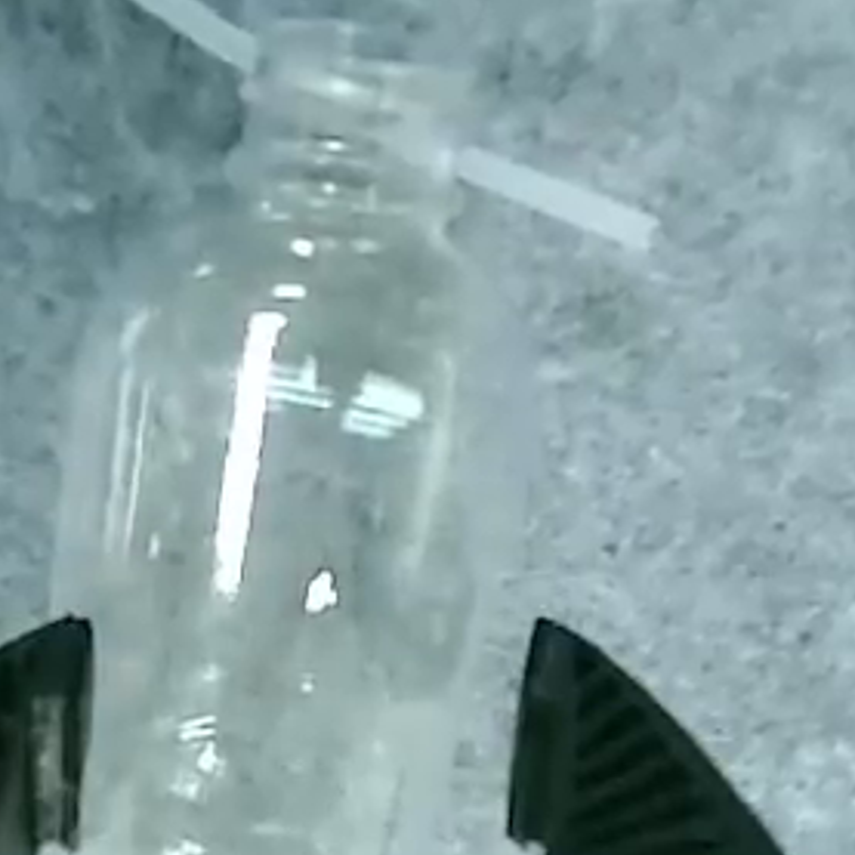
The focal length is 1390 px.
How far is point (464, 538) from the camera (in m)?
0.148
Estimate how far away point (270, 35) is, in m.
0.133
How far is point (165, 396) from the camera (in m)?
0.139
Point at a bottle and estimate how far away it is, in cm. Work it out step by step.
Position in the image: (263, 560)
Opposite edges: (56, 572), (468, 605)
Span in pixels = √((468 − 56)² + (605 − 572)²) = 413 px
True span ≈ 4.5 cm
Depth = focal length × true span / span in pixels = 1390 × 4.5 / 413 = 15.1 cm
